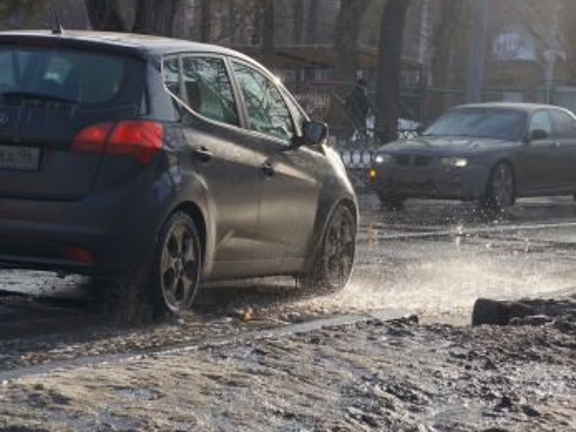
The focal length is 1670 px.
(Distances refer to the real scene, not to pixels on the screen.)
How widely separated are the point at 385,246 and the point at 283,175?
506 centimetres

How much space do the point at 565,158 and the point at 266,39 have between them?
24557mm

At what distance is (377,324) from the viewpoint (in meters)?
8.84

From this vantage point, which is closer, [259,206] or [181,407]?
[181,407]

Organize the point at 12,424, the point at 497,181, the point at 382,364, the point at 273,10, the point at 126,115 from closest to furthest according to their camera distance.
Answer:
the point at 12,424 → the point at 382,364 → the point at 126,115 → the point at 497,181 → the point at 273,10

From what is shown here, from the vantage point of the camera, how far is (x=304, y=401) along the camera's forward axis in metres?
6.61

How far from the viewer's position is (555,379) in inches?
302

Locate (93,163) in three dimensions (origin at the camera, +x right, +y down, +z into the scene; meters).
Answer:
(-1.02, -0.28, 8.80)

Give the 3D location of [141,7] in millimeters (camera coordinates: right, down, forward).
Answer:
(-2246, -3203, 25730)

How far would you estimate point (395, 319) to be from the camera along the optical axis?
9052 millimetres

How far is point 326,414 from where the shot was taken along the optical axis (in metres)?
6.43

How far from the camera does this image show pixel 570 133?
24.6 metres

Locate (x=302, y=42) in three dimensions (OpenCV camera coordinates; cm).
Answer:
(62, -717, 6921)

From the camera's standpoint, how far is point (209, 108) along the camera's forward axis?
9.79m

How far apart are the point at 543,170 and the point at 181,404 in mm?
17707

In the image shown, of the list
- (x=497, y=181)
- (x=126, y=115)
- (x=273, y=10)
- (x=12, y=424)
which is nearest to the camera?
(x=12, y=424)

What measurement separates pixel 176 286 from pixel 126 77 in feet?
3.93

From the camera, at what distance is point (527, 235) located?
1774 cm

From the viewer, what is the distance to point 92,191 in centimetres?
879

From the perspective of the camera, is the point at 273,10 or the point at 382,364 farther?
the point at 273,10

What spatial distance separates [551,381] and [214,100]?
3.14 meters

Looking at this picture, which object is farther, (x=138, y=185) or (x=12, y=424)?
(x=138, y=185)

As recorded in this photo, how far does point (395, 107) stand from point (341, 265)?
19.5m
